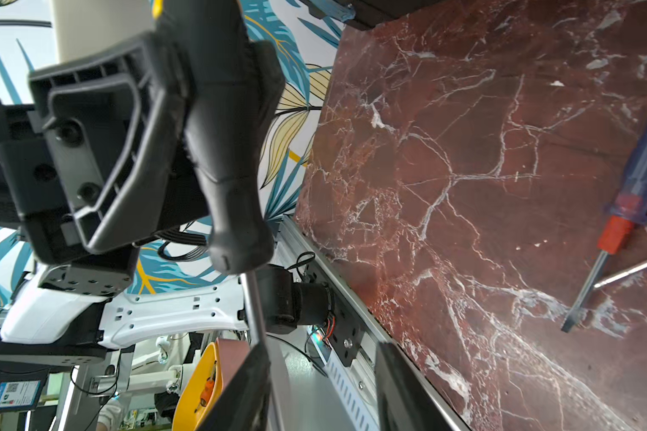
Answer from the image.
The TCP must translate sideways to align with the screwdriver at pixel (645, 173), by 21 cm right.
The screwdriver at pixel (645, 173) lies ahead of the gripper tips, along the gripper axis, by 11 cm.
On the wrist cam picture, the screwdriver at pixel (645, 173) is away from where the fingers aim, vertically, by 2 cm up.
